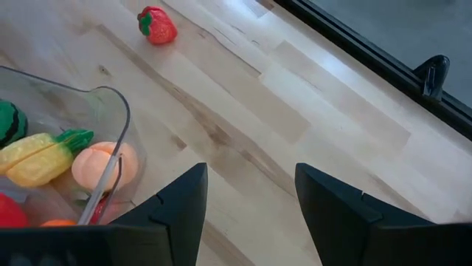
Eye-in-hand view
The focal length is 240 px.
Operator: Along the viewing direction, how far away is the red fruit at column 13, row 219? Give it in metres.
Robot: 0.207 metres
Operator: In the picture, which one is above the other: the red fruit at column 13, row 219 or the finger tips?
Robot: the finger tips
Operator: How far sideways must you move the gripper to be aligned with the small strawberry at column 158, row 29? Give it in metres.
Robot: left 0.112 metres
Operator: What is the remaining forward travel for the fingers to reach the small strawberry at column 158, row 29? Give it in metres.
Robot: 0.243 metres
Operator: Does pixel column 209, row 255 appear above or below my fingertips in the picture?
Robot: below
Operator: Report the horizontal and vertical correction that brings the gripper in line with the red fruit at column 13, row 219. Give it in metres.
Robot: left 0.204 metres; down 0.088 metres
